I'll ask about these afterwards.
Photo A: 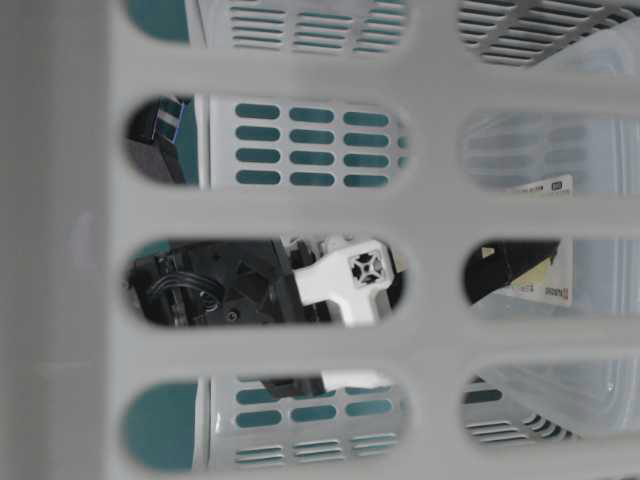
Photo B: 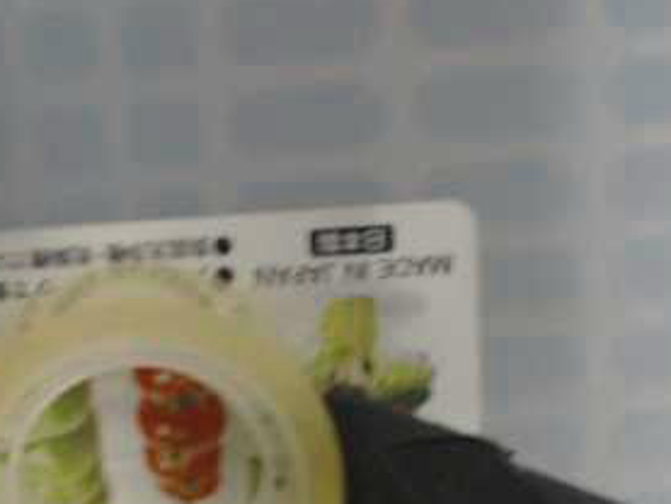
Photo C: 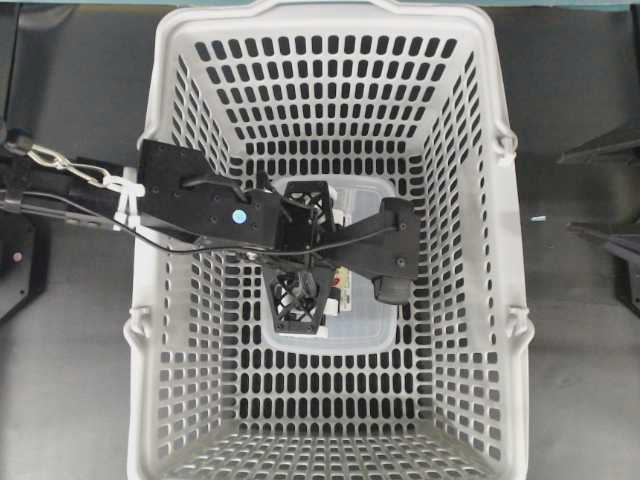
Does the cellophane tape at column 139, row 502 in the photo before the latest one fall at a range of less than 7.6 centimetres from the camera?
no
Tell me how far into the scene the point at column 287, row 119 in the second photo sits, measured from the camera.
16.3 centimetres
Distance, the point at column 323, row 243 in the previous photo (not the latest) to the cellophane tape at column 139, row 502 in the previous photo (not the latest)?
3.5 centimetres
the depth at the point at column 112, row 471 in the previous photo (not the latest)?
16.8 centimetres
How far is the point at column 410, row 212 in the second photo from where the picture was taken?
16.6 centimetres
